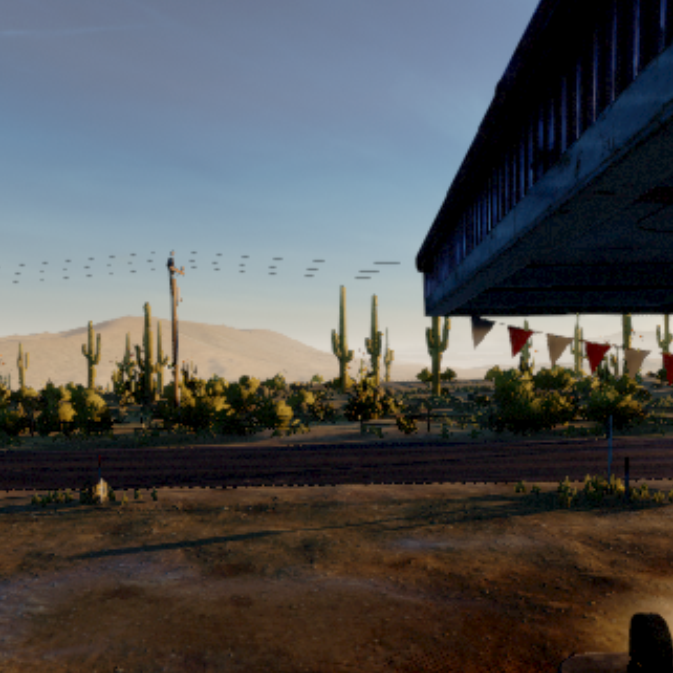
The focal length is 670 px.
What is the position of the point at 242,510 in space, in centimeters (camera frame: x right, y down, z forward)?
(-210, 393, 1468)

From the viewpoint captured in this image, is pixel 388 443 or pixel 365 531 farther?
pixel 388 443

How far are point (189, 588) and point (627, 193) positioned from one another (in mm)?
9174

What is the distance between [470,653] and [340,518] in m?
6.38

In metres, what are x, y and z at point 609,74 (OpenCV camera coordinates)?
(0.89, -0.84, 2.28)

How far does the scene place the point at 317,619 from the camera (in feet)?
28.1

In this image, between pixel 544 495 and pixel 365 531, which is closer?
pixel 365 531

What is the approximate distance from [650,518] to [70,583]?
10.8 m

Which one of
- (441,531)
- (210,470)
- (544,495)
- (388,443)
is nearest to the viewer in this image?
(441,531)

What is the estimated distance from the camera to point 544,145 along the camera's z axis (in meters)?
3.08

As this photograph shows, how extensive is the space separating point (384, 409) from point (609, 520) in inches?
912

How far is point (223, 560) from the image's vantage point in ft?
36.7

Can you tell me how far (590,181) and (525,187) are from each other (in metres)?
1.06

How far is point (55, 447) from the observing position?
91.2 feet

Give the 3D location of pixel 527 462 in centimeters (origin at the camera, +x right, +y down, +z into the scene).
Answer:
(574, 384, 1982)

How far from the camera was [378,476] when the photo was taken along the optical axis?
17.9 m

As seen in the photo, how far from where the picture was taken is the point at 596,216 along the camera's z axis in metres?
2.91

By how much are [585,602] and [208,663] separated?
514 cm

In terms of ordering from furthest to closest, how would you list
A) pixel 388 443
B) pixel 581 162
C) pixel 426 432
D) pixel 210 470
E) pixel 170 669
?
pixel 426 432 > pixel 388 443 > pixel 210 470 > pixel 170 669 > pixel 581 162

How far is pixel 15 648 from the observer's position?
309 inches

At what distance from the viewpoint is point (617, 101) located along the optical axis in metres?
2.15

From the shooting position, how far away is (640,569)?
400 inches

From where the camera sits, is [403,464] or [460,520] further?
[403,464]
